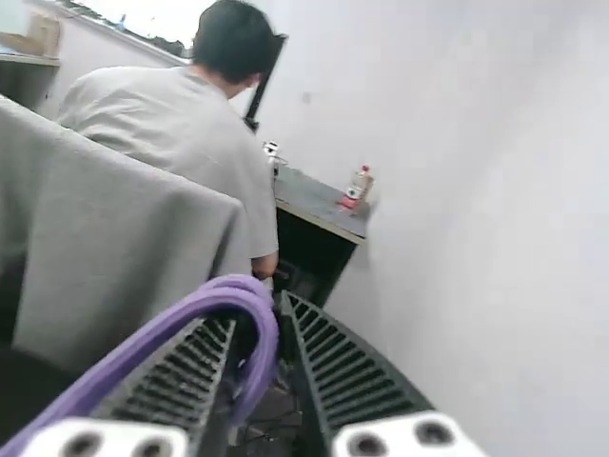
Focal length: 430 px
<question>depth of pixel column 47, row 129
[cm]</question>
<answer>58.9</answer>
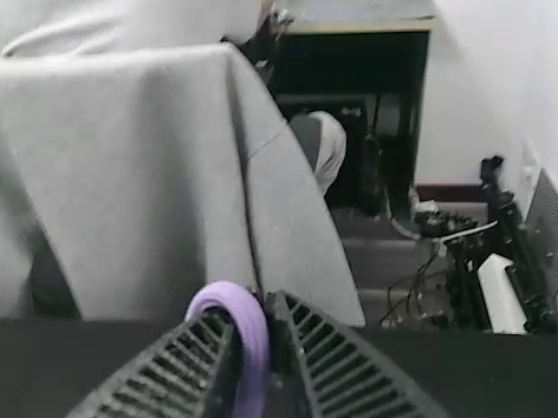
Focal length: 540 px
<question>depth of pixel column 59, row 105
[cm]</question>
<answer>58.3</answer>
